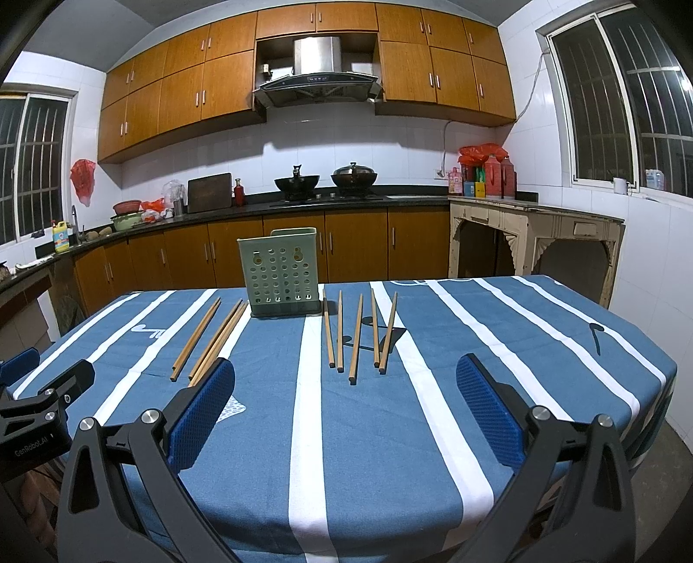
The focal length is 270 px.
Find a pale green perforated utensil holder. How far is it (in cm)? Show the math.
Position in the image: (280, 274)
Edges: (243, 276), (317, 270)
Size in pixels = sqrt((317 - 243)^2 + (276 - 270)^2) = 74 px
Real size: about 13.0 cm
Depth = focal length * real size / size in pixels = 270 * 13.0 / 74 = 47.4 cm
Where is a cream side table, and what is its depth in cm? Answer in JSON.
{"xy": [537, 242], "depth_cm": 82.7}
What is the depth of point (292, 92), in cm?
152.4
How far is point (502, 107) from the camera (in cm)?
152.1
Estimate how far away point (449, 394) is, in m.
0.263
